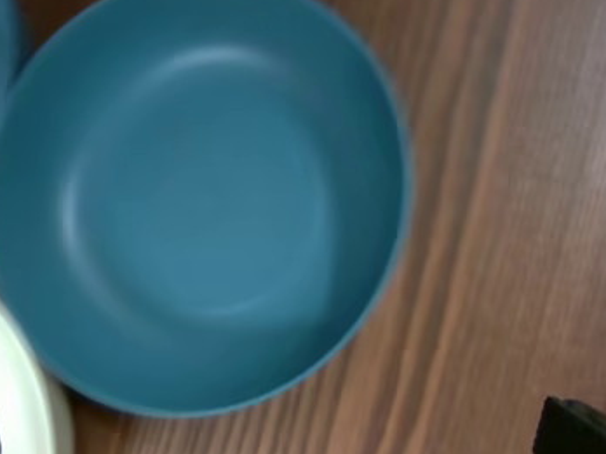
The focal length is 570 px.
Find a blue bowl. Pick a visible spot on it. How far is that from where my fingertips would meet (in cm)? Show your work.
Where the fingertips would meet: at (279, 422), depth ≈ 9.5 cm
Blue bowl: at (194, 176), depth ≈ 29.5 cm
Ahead = object depth - fingertip depth = 29.5 - 9.5 = 20.0 cm
Right of the fingertips ≈ -4.5 cm
Down from the fingertips ≈ -5.5 cm
Straight-line distance = √(ahead² + right² + down²) = √(20.0² + (-4.5)² + (-5.5)²) = 21.2 cm
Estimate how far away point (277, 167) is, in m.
0.29
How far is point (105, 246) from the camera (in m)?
0.30
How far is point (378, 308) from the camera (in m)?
0.27
